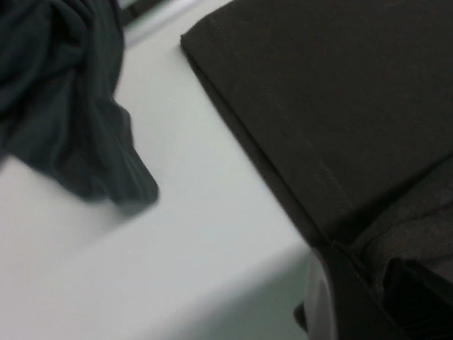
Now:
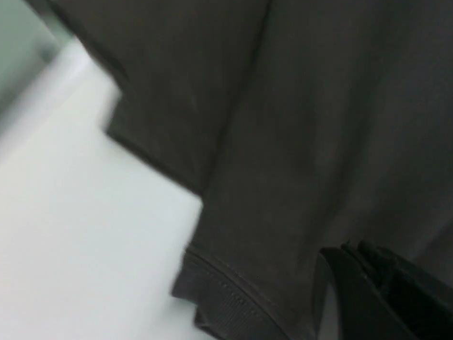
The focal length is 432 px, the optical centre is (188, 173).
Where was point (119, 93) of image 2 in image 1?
out of view
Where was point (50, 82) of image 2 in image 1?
out of view
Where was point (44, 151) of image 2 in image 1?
out of view
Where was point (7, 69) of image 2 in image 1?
out of view
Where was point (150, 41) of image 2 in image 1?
out of view
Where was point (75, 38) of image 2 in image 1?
out of view
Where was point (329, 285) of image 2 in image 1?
on the gripper
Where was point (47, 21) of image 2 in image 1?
out of view
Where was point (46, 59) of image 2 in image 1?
out of view
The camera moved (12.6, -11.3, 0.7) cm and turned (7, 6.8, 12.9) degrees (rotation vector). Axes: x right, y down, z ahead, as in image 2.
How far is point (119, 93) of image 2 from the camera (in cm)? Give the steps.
Match in image 1: out of view, so can't triangulate
Estimated depth ≈ 25.2 cm
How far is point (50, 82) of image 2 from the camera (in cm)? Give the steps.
Match in image 1: out of view, so can't triangulate
Estimated depth ≈ 25.8 cm
